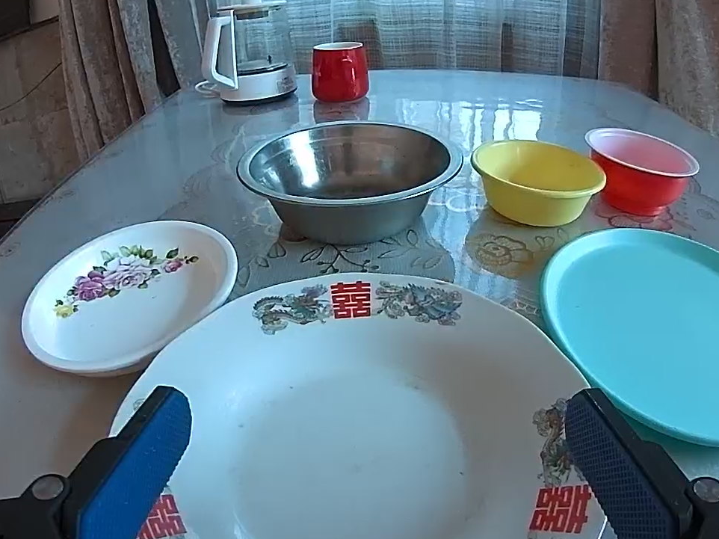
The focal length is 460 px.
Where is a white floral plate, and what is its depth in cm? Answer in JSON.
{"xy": [374, 513], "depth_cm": 16.2}
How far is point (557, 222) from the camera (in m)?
0.348
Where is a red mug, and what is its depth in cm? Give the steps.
Location: (341, 65)
Opposite edges: (312, 72), (367, 72)
Span in the image = 367 − 312 = 55 px
Real span ≈ 8.3 cm
Depth = focal length × real span ÷ span in the image = 460 × 8.3 ÷ 55 = 69.4 cm
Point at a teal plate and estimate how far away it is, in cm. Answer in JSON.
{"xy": [661, 318], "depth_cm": 25.5}
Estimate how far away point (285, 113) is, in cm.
64.6
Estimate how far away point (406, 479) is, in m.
0.175
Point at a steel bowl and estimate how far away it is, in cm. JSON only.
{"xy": [344, 183], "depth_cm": 41.5}
